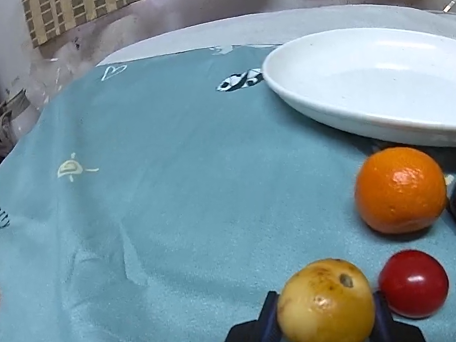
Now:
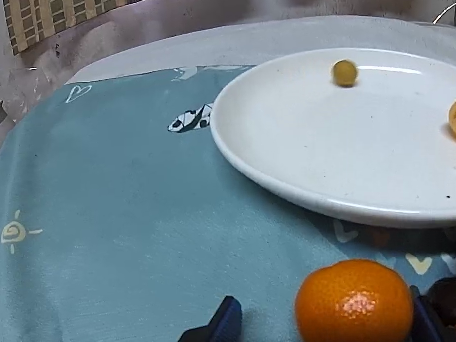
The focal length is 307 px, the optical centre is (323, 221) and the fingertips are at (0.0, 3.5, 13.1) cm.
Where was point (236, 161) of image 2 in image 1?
[292, 97]
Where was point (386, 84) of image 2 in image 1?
[404, 56]
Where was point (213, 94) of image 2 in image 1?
[254, 63]
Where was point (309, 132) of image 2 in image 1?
[344, 88]
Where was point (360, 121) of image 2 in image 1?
[386, 81]
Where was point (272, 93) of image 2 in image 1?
[309, 61]
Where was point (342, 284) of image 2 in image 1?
[394, 162]
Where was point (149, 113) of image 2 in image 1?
[194, 79]
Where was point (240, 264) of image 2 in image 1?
[296, 175]
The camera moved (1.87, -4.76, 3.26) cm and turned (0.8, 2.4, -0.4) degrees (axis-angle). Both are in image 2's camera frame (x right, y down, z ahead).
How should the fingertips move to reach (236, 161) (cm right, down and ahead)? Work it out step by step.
In image 1: (292, 97)
Lens distortion: too large to triangulate
Depth ≈ 15.3 cm
Right of the camera ≈ -4.5 cm
Down from the camera ≈ -3.1 cm
From the fingertips = (right, down, depth) − fingertips = (-4.5, -3.1, 15.3) − (0.0, 3.5, 13.1) = (-4.5, -6.6, 2.2) cm
If I closed now, would that point be between the fingertips? no
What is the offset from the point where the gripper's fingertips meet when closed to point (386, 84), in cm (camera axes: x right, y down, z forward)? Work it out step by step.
In image 1: (404, 56)
Lens distortion: too large to triangulate
Depth ≈ 28.4 cm
Right of the camera ≈ 6.3 cm
Down from the camera ≈ -13.8 cm
From the fingertips = (right, down, depth) − fingertips = (6.3, -13.8, 28.4) − (0.0, 3.5, 13.1) = (6.3, -17.3, 15.3) cm
If I closed now, would that point be between the fingertips? no
